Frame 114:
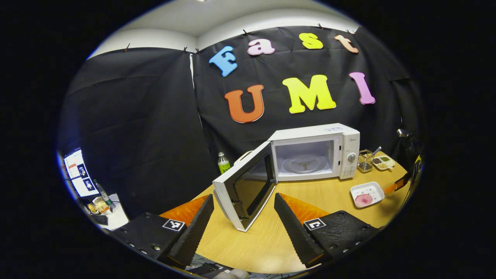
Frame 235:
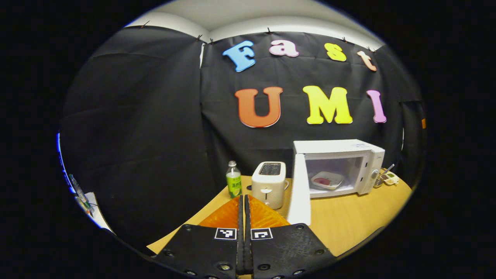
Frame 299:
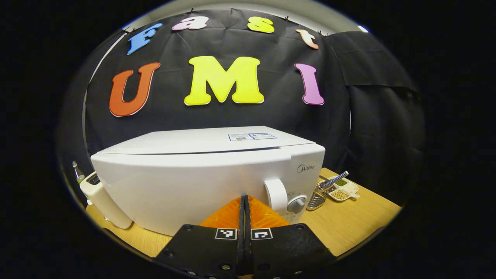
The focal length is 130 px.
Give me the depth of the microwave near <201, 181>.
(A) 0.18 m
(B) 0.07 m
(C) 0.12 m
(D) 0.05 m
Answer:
C
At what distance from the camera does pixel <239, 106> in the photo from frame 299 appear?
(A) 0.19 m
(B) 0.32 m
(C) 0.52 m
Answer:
C
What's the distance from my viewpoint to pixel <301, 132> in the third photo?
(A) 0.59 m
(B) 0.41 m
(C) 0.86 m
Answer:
A
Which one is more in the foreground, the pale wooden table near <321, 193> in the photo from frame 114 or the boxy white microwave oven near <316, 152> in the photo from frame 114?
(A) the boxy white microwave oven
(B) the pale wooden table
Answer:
B
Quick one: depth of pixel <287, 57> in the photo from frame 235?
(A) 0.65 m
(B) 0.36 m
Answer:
A
